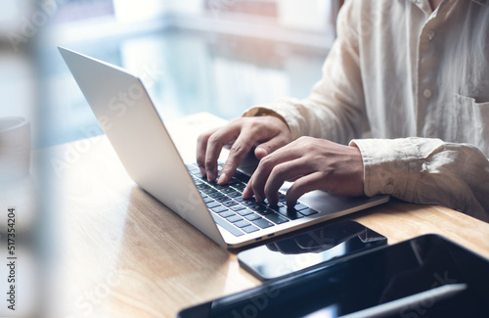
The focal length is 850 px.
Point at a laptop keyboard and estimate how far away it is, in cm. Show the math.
Position in the image: (242, 207)
Opposite edges: (187, 168), (315, 213)
Span in the image = sqrt((315 - 187)^2 + (213 - 168)^2) = 136 px
Actual span ≈ 15.9 cm
Depth = focal length * actual span / span in the image = 850 * 15.9 / 136 = 99.4 cm
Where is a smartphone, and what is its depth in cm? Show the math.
Position in the image: (310, 250)
Opposite edges: (242, 266), (384, 237)
Span in the image = sqrt((384 - 242)^2 + (266 - 237)^2) = 145 px
Actual span ≈ 15.5 cm
Depth = focal length * actual span / span in the image = 850 * 15.5 / 145 = 90.9 cm
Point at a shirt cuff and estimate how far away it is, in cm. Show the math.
Position in the image: (389, 166)
Opposite edges: (363, 139), (414, 196)
Span in the image = sqrt((414 - 363)^2 + (196 - 139)^2) = 76 px
Actual span ≈ 9.1 cm
Depth = focal length * actual span / span in the image = 850 * 9.1 / 76 = 101.8 cm
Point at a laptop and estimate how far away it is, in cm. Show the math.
Position in the image: (182, 176)
Opposite edges: (62, 53), (296, 229)
Span in the image = sqrt((296 - 62)^2 + (229 - 53)^2) = 293 px
Actual span ≈ 33.7 cm
Depth = focal length * actual span / span in the image = 850 * 33.7 / 293 = 97.8 cm
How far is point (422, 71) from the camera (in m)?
1.271
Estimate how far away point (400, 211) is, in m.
0.989
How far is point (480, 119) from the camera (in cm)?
120.5
